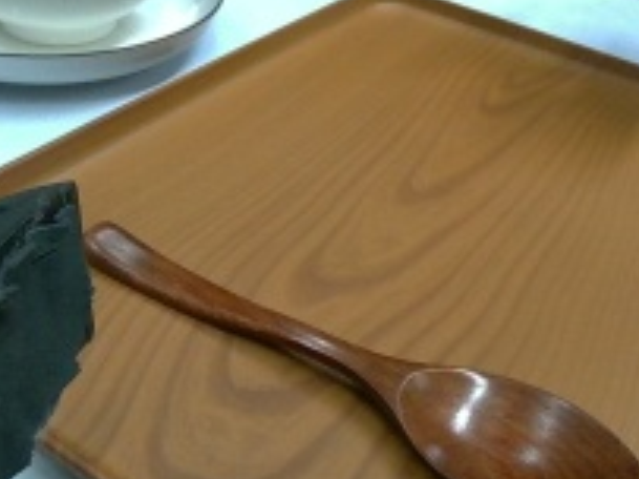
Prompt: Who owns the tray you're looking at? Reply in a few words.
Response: Can't tell from the photo.

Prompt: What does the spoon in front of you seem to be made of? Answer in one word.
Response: Wood

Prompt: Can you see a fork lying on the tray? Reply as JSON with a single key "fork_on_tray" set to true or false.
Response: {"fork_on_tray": false}

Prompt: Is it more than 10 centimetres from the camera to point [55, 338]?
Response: Nope.

